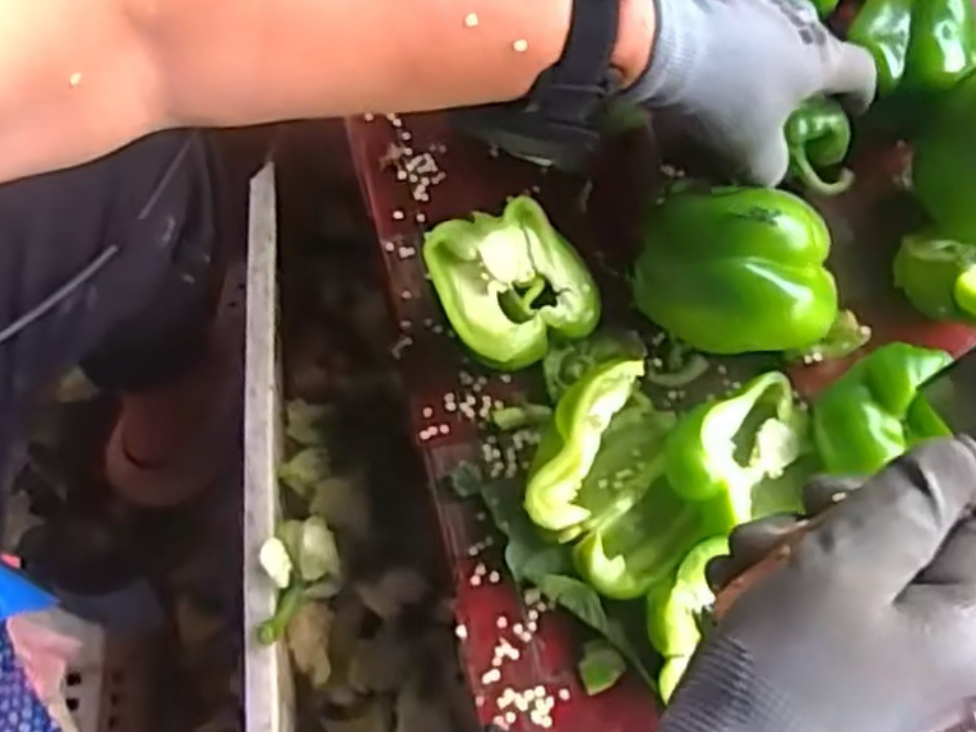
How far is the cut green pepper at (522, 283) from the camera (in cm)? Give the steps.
Opposite edges: (454, 218), (528, 367)
True span: about 8.5 cm
Span in the image = sqrt((528 - 454)^2 + (367 - 218)^2) = 166 px
Focal length: about 930 px
Depth = focal length * true span / span in the image = 930 * 8.5 / 166 = 47.6 cm
